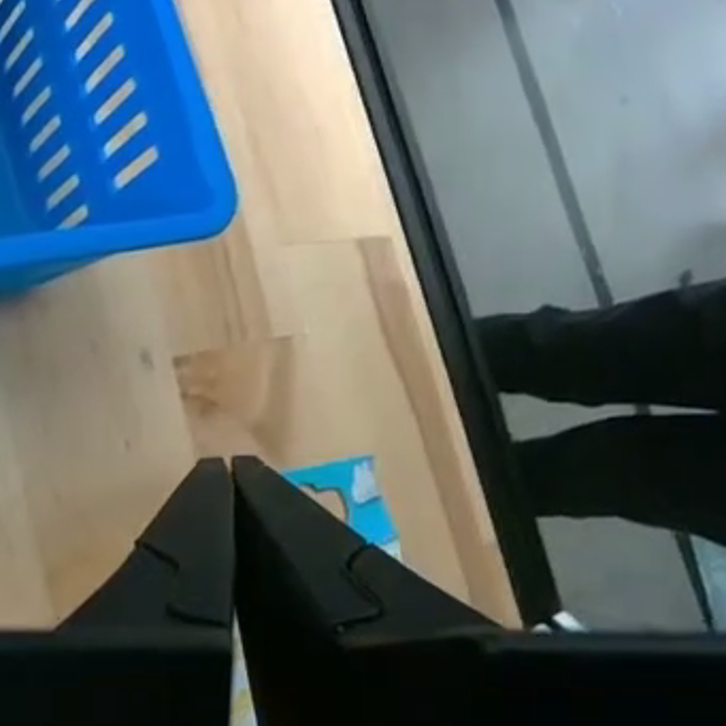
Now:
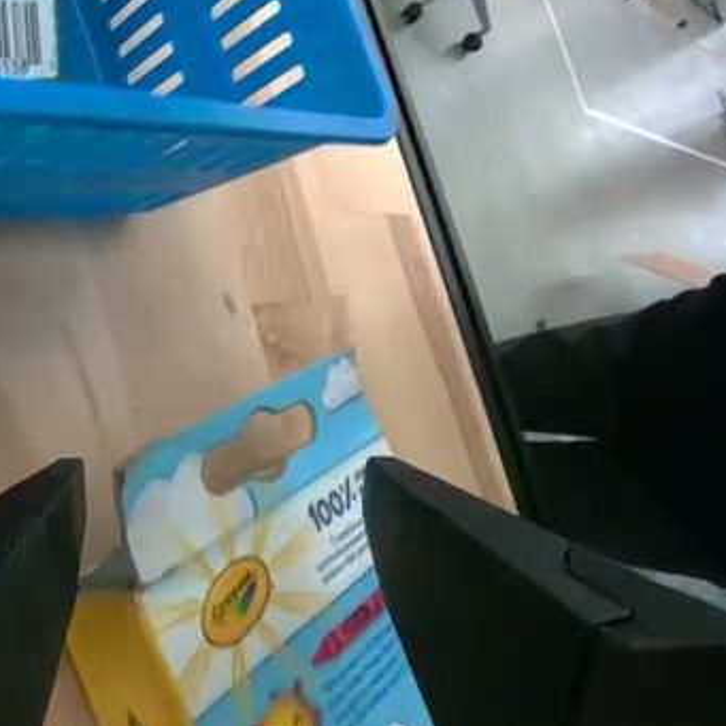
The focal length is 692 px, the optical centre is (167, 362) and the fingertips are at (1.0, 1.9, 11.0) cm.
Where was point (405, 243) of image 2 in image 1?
[377, 268]
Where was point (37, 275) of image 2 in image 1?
out of view
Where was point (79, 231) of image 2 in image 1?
out of view
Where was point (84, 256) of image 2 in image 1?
out of view
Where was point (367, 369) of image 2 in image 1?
[314, 414]
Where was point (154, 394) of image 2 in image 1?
[50, 461]
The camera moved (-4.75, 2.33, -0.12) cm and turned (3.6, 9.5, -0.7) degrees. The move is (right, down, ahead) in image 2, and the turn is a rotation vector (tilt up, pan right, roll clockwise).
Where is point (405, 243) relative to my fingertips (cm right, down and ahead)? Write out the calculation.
Match in image 1: (377, 268)
Lens distortion: small
With the camera's turn undone = (377, 268) rotated by (-3.6, -9.5, 0.7) degrees = (257, 316)
Parallax in x = 257 - 405 = -148 px
Pixels from centre = 257 - 167 = 90 px
Depth = (focal length · move right - pixels from centre · move ahead) / parallax = (692 · (-4.75) - 90 · (-0.12)) / (-148) = (-3287 - (-10.8)) / (-148) = -3276.2 / (-148) = 22.1 cm
Right of the camera = (x - centre x) · depth / focal length = (405 - 167) · 22.1 / 692 = 7.6 cm
Down from the camera = (y - centre y) · depth / focal length = (243 - 362) · 22.1 / 692 = -3.8 cm
Offset = (right, down, depth) - fingertips = (7.6, -3.8, 22.1) - (1.0, 1.9, 11.0) = (6.6, -5.7, 11.1) cm
Between the fingers? no
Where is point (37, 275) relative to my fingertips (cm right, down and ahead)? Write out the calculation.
Match in image 1: out of view, so can't triangulate
Depth by eye ≈ 13.4 cm
Right of the camera = (x - centre x) · depth / focal length = (37 - 167) · 13.4 / 692 = -2.5 cm
Down from the camera = (y - centre y) · depth / focal length = (275 - 362) · 13.4 / 692 = -1.7 cm
Offset = (right, down, depth) - fingertips = (-2.5, -1.7, 13.4) - (1.0, 1.9, 11.0) = (-3.5, -3.6, 2.4) cm
Between the fingers? no
